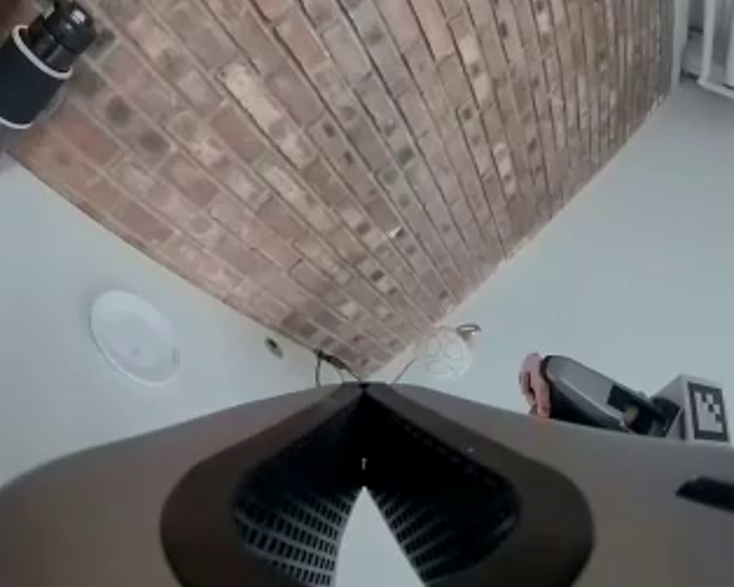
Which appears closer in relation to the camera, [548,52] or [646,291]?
[548,52]

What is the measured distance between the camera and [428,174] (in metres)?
0.781

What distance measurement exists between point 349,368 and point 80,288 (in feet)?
2.847

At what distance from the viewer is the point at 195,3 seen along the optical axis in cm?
35.5

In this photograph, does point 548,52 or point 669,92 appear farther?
point 669,92

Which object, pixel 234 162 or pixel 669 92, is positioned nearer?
pixel 234 162

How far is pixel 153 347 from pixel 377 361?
87.6 cm

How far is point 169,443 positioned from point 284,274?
73.1 centimetres

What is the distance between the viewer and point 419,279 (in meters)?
1.047

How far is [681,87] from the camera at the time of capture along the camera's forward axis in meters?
1.121

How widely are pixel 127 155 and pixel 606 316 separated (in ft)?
4.480

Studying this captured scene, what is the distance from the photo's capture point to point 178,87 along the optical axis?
42.9cm

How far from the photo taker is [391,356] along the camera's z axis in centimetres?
129.0

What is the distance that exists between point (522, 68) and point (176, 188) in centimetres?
80.2

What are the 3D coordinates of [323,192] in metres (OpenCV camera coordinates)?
(-0.088, -0.200, 0.684)

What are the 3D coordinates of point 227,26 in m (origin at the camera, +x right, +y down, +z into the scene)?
(-0.207, -0.379, 0.398)

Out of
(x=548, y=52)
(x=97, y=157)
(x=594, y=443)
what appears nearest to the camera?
(x=594, y=443)

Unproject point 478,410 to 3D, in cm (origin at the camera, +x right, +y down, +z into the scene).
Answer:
(3.0, 3.2, 9.4)

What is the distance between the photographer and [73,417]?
0.306 metres

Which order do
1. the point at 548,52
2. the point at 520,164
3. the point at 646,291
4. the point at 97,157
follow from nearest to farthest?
the point at 97,157 → the point at 548,52 → the point at 520,164 → the point at 646,291

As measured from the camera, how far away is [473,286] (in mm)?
1241

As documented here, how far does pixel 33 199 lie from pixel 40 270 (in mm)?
129

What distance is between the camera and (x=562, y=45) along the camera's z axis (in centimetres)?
69.2
